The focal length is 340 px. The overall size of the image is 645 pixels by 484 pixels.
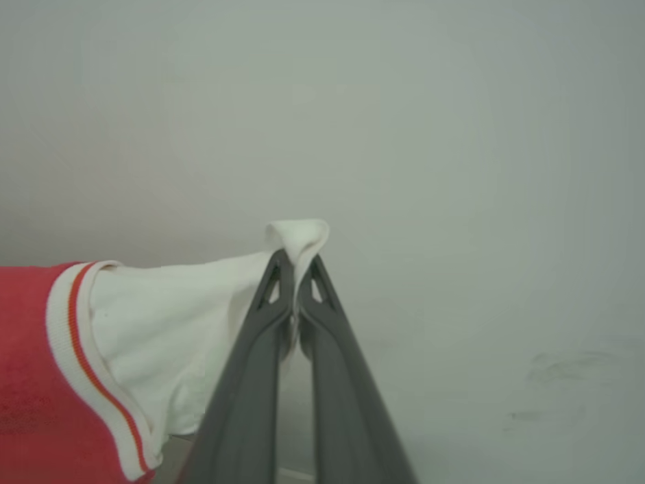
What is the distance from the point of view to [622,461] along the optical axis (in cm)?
45.9

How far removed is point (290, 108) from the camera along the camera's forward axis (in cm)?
23.6

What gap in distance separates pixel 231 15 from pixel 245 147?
0.084 m

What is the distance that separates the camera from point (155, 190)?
0.265 metres

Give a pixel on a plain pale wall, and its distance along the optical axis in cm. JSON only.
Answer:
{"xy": [471, 133], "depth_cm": 24.9}

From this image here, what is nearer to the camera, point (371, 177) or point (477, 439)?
point (371, 177)

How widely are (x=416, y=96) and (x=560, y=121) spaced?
0.106 meters

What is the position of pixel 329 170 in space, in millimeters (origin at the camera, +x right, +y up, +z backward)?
(5, 55, -260)

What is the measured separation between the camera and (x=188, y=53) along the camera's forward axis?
0.706 feet

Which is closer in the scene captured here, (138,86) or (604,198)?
(138,86)

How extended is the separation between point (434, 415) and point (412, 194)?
0.296 metres

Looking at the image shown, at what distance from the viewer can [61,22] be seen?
0.202m

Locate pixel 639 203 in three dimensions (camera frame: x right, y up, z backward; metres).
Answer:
(0.253, 0.031, -0.280)

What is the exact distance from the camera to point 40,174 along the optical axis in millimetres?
255

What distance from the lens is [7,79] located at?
0.218 m

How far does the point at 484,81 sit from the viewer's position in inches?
9.15

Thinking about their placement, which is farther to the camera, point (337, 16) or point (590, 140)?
point (590, 140)

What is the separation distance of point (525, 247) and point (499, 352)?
128 millimetres
